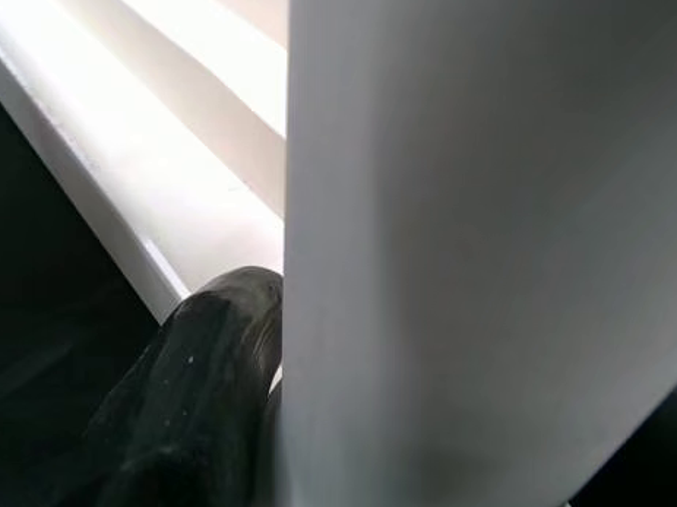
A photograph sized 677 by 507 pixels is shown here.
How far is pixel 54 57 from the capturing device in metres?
0.223

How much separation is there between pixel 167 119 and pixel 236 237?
0.208ft

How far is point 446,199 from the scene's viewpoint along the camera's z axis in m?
0.055

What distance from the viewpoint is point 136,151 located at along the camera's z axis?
192 mm

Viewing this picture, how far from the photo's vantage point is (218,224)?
0.174 metres

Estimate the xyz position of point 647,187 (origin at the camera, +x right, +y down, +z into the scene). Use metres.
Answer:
(0.026, -0.006, 0.049)

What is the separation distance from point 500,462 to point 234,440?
2.7 centimetres

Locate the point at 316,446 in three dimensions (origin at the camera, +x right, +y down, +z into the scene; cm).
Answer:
(-0.2, 2.1, 6.5)

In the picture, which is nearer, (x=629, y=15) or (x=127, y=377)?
(x=629, y=15)

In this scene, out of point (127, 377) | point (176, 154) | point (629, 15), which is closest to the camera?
point (629, 15)

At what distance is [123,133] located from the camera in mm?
196

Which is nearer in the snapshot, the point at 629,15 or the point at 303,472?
the point at 629,15

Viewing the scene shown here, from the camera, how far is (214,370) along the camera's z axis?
0.208 feet

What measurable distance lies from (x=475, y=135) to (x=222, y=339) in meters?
0.035

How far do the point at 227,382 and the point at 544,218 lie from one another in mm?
36

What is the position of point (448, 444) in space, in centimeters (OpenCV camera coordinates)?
(1.0, 1.8, 5.7)

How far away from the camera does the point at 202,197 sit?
0.599 feet

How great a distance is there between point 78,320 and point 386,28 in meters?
0.127

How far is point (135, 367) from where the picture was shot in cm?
6.7

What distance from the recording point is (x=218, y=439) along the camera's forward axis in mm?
60

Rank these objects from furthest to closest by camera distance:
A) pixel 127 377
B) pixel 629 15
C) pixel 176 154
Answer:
pixel 176 154 > pixel 127 377 > pixel 629 15
